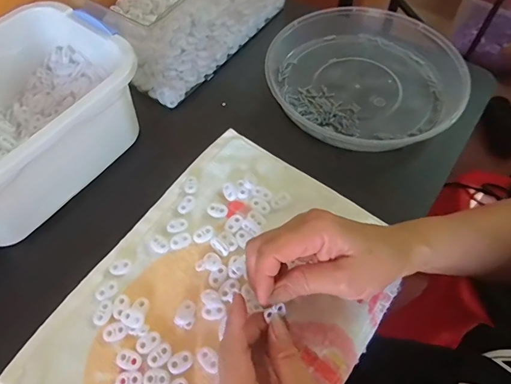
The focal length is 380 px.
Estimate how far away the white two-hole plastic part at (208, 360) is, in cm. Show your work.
Endpoints: (206, 347), (206, 372)
True span: about 2.2 cm
Apparent span = 372 - 347 = 25 px
Depth = focal length * true span / apparent span = 380 * 2.2 / 25 = 33.4 cm
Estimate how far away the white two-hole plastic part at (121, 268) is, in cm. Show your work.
Endpoints: (109, 267), (130, 267)
True span: about 2.1 cm
Apparent span = 130 - 109 = 21 px
Depth = focal length * true span / apparent span = 380 * 2.1 / 21 = 38.0 cm
